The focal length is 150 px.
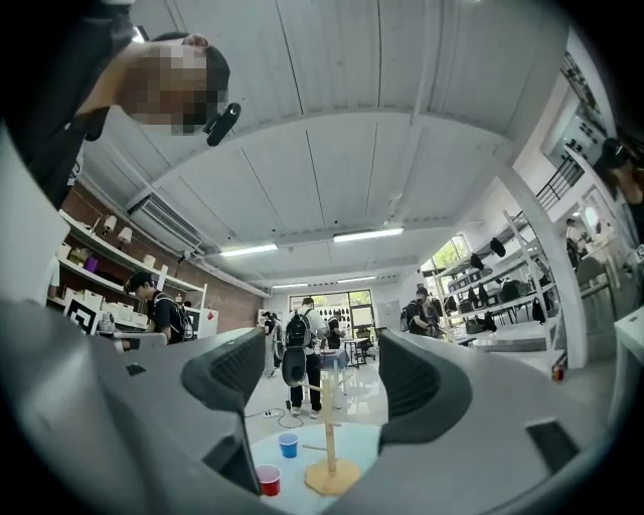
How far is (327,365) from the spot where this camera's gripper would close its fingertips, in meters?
2.335

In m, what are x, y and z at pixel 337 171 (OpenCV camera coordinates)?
(0.215, -1.056, 1.776)

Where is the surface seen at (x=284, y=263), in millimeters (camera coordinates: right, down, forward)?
(-1002, 219, 4140)

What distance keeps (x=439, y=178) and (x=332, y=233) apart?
2006mm

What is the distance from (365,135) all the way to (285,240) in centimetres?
219.9

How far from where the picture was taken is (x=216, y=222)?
245.1 cm

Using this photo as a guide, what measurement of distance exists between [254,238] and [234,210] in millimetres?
843

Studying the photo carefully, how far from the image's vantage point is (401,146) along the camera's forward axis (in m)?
1.429

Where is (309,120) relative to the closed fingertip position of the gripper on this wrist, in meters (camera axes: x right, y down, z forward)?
(-0.090, -1.234, 0.969)

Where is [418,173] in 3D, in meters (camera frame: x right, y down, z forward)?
(1.363, -1.142, 1.770)

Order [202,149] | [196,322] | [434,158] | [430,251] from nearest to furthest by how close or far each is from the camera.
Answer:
[202,149] → [434,158] → [196,322] → [430,251]

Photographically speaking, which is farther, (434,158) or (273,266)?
(273,266)

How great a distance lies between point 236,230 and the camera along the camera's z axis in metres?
2.717

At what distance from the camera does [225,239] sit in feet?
9.696

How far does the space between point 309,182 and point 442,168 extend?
6.241ft

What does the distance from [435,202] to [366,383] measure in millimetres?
3652

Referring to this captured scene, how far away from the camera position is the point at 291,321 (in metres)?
1.907

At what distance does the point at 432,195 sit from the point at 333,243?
2150 mm

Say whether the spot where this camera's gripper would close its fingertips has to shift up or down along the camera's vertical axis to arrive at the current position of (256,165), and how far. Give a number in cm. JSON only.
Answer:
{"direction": "up", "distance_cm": 114.0}

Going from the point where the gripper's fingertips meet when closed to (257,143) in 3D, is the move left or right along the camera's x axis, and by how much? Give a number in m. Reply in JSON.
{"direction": "left", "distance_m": 0.684}

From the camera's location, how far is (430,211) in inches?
97.30

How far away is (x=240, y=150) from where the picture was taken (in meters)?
1.414

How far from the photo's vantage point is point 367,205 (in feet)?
7.664

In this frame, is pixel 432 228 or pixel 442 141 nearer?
pixel 442 141

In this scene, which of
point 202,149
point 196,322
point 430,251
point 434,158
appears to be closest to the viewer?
point 202,149

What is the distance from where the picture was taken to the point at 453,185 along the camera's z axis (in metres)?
1.888

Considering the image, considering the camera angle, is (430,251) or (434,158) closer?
(434,158)
